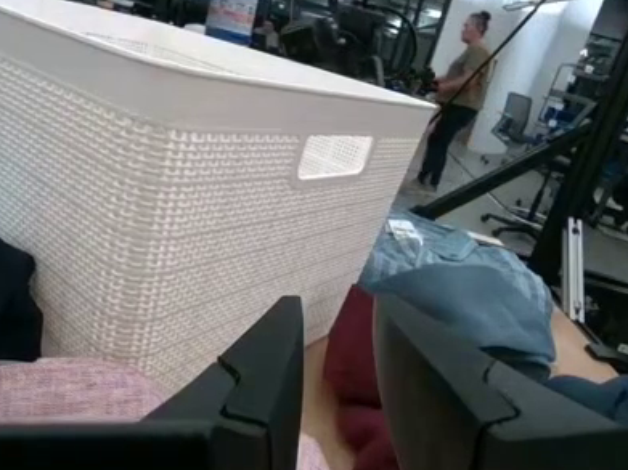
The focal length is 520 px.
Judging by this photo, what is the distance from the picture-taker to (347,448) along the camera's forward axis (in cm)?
34.7

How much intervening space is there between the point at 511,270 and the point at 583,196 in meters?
0.23

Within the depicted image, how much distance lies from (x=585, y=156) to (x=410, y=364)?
0.77 m

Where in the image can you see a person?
[471,71]

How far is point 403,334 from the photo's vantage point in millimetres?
85

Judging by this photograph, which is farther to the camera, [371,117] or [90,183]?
[371,117]

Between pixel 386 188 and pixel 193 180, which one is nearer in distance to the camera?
pixel 193 180

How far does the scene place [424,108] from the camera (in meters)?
0.38

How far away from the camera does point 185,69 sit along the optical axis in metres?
0.19

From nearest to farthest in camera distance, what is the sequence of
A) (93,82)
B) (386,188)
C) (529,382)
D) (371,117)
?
(529,382) < (93,82) < (371,117) < (386,188)

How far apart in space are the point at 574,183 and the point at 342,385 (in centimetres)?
55.4

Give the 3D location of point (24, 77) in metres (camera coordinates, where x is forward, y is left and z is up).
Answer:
(0.234, 0.136, 0.074)

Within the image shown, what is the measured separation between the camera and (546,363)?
463mm

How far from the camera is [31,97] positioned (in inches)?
9.23

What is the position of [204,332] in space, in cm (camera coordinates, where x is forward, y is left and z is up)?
(29.6, 6.2, -5.6)

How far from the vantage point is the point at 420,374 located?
78mm

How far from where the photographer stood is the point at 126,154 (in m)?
0.20

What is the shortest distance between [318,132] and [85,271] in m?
0.14
